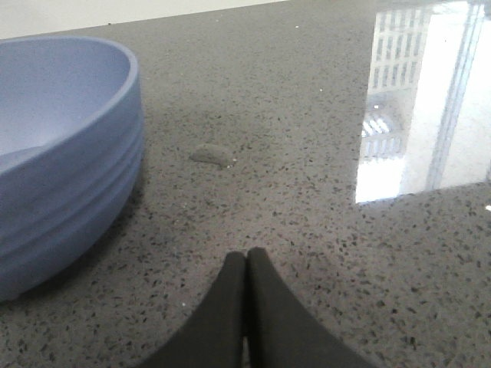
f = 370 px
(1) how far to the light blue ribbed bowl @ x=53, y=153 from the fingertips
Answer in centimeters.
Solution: around 6.8 centimeters
